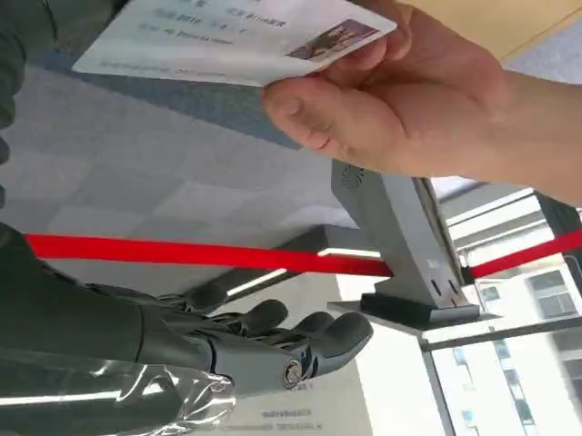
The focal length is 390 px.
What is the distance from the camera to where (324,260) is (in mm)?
1016

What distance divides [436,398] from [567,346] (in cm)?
108.2

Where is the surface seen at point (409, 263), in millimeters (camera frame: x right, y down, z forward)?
(332, 130, 1127)

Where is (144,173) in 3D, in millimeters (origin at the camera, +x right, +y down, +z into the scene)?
(-772, -231, 2021)

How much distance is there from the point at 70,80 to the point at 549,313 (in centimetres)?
348.4

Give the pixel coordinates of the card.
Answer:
(233, 37)

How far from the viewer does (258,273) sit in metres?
3.544

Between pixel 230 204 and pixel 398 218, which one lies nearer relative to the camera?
pixel 398 218

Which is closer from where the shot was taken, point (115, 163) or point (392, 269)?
point (392, 269)

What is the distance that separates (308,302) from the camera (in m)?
3.116

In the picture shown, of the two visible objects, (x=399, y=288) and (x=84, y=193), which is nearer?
(x=399, y=288)

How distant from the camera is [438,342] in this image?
3.556 m

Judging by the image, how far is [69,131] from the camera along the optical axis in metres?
1.579

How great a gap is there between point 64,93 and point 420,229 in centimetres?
132.6

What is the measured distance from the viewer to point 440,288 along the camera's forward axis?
1.132m

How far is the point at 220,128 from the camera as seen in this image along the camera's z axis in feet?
5.811

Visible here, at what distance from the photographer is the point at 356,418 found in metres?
2.711

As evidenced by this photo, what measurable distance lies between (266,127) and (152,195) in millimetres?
871
